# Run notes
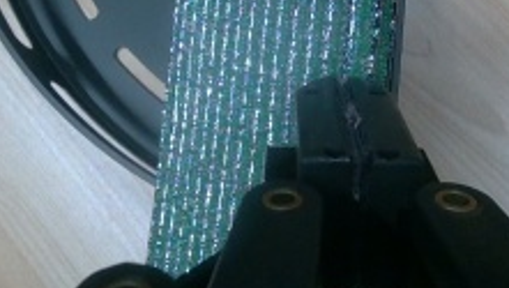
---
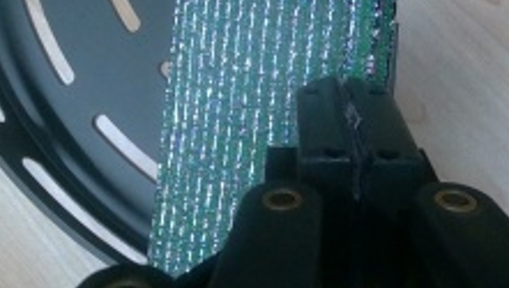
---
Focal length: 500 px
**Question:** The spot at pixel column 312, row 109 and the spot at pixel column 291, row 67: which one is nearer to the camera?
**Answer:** The spot at pixel column 312, row 109.

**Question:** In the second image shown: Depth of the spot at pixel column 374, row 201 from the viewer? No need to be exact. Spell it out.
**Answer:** Eight centimetres.

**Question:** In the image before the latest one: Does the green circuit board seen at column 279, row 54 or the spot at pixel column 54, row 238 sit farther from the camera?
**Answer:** The spot at pixel column 54, row 238.

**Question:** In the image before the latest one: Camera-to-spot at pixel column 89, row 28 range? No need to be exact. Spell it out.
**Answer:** Twenty-five centimetres.

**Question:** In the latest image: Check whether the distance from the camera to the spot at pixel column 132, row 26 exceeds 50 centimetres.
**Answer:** No.

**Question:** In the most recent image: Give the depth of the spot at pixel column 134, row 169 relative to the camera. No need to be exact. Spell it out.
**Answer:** Twenty-four centimetres.

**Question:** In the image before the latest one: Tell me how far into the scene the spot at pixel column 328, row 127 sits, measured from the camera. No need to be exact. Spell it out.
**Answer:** Nine centimetres.

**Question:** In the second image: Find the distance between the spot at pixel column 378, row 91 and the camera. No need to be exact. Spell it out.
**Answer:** Eleven centimetres.

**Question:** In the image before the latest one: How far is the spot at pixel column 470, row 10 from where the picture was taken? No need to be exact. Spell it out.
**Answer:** Twenty-three centimetres.

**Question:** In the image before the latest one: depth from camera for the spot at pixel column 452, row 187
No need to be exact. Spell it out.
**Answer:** Seven centimetres.

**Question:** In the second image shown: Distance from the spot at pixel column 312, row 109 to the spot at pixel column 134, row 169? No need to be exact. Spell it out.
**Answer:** Sixteen centimetres.

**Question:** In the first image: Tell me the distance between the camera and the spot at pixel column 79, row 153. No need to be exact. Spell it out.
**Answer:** Twenty-five centimetres.

